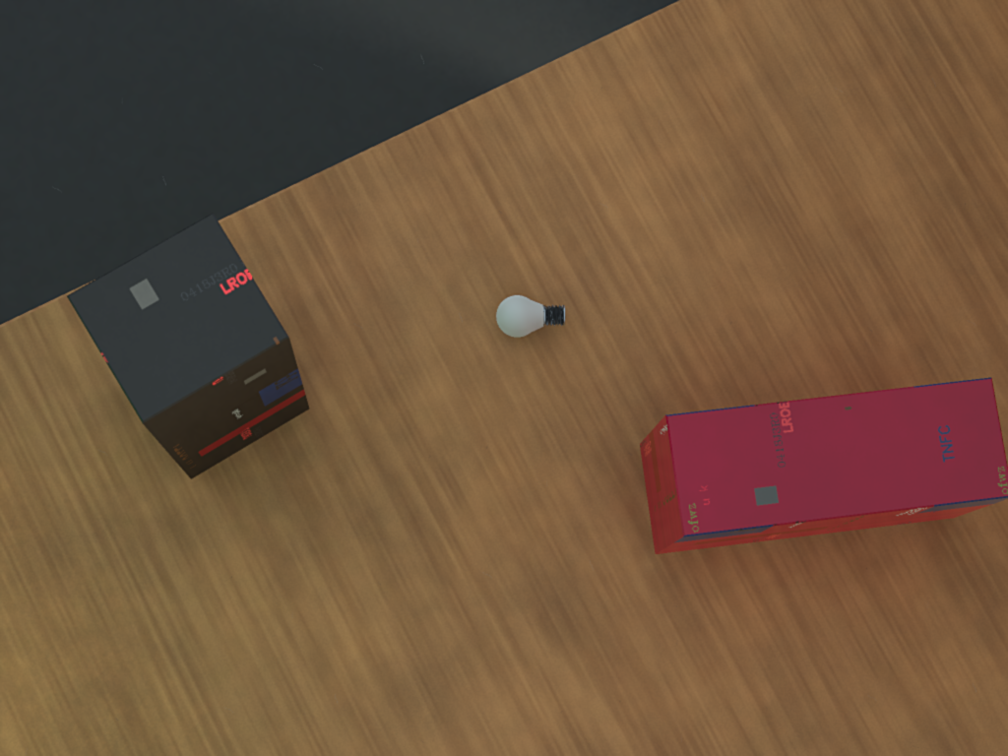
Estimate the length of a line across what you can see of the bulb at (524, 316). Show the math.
Real span ≈ 3.8 cm
Endpoints: (496, 316), (565, 316)
Span in pixels = 565 - 496 = 69 px
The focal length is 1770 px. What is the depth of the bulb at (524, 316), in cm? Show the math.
Distance from the camera = focal length * real span / span in pixels = 1770 * 3.8 / 69 = 97.5 cm
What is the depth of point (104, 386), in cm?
95.3
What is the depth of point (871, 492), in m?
0.869
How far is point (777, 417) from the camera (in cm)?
87.3
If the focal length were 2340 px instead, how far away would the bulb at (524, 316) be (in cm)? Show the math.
Distance from the camera = focal length * real span / span in pixels = 2340 * 3.8 / 69 = 128.9 cm
